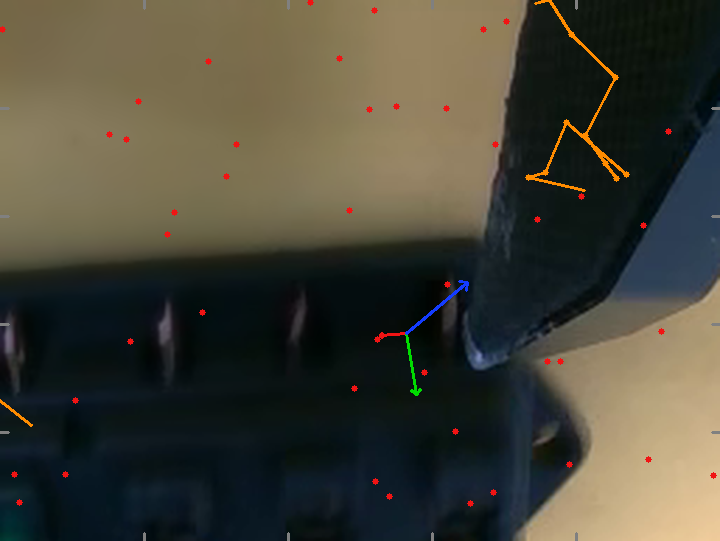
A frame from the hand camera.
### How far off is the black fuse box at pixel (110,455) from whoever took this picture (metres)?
~0.119 m

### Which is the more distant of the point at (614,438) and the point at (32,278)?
The point at (614,438)

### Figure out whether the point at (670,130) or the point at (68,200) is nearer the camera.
The point at (670,130)

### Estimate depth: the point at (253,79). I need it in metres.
~0.134 m

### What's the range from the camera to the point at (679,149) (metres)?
~0.068 m

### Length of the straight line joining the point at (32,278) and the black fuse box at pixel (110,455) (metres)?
~0.031 m

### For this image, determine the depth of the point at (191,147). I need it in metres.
~0.138 m

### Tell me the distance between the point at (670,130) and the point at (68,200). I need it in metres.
~0.090 m

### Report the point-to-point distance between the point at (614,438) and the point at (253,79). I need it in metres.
~0.072 m

